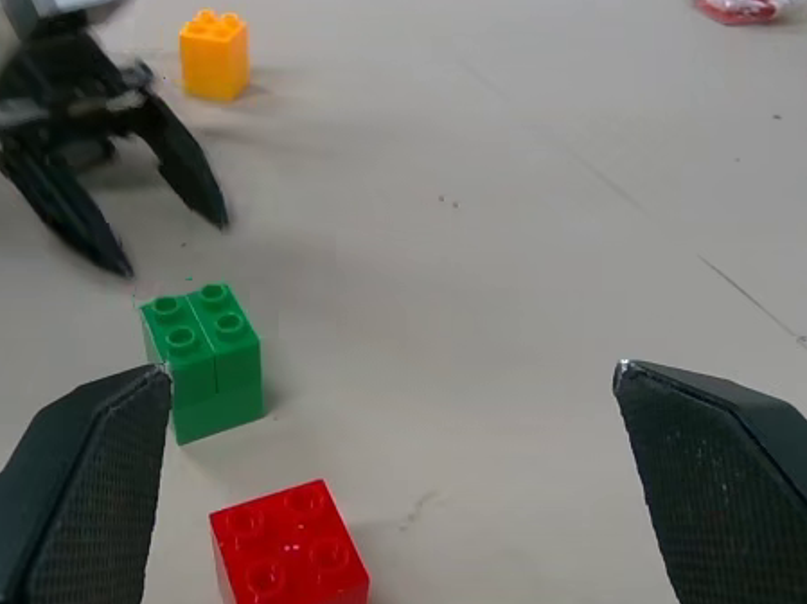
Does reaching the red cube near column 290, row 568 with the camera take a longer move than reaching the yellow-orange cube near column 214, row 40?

No.

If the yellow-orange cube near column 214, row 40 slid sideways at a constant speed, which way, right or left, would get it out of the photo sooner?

Left.

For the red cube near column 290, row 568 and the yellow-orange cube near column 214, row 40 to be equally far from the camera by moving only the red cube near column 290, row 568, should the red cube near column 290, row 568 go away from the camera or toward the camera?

Away from the camera.

